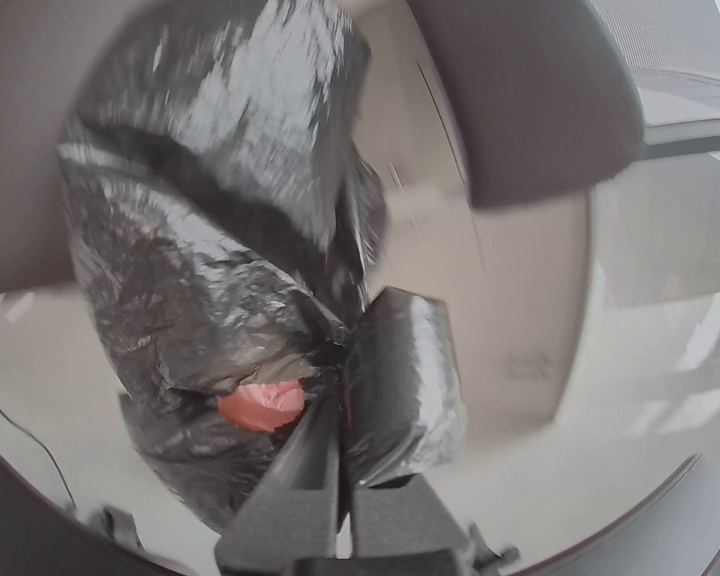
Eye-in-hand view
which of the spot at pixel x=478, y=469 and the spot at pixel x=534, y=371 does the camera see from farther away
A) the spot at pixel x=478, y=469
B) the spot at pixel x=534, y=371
A) the spot at pixel x=478, y=469
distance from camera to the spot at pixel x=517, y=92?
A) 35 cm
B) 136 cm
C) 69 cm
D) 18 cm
D) 18 cm
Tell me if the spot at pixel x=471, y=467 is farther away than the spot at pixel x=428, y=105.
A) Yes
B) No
A) Yes
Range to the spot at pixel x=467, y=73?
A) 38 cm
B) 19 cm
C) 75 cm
B) 19 cm
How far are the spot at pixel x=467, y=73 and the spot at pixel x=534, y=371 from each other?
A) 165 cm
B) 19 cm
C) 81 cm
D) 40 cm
C) 81 cm
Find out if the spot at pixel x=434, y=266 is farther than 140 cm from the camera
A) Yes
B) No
B) No
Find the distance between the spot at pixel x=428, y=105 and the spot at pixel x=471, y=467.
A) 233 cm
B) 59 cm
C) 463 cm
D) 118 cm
D) 118 cm
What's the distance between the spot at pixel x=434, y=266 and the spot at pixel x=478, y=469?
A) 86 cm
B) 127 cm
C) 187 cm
A) 86 cm
